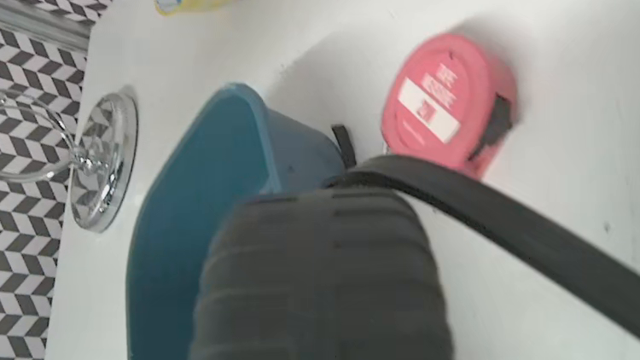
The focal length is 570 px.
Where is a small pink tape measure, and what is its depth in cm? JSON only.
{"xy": [450, 107], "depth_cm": 22.8}
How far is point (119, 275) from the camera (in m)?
0.53
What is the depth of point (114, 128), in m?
0.57
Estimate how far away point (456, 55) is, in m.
0.23
